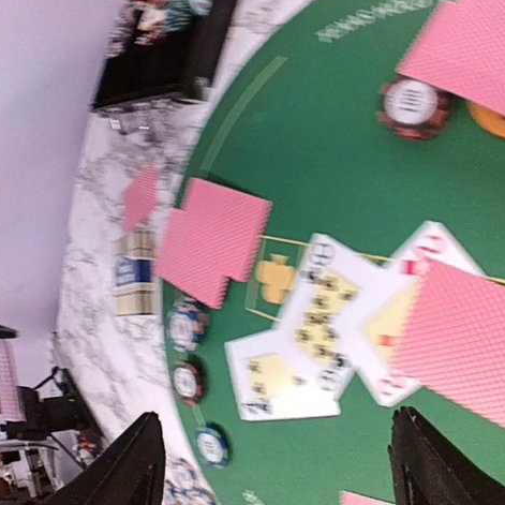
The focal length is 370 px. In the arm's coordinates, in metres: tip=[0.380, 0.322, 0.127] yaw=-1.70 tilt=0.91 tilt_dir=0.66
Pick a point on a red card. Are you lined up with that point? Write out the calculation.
Red card: pixel (490, 346)
Spot straight below the gripper: (424, 363)
Error right in the picture: about 0.035 m
Error up in the picture: about 0.010 m
Picture right, in the arm's axes = (cos(yaw), sin(yaw)) = (cos(-1.70), sin(-1.70)) = (-0.129, -0.992)
Picture up, in the arm's axes = (-sin(yaw), cos(yaw)) = (0.992, -0.129)
Move = error right * picture right + error up * picture up = 0.035 * (-0.129, -0.992) + 0.010 * (0.992, -0.129) = (0.005, -0.036) m
New position = tip + move = (0.380, 0.322) + (0.005, -0.036) = (0.385, 0.286) m
Distance to move = sqrt(0.005^2 + (-0.036)^2) = 0.036 m
Lined up (within 0.02 m)? 0.036 >= 0.02, so no
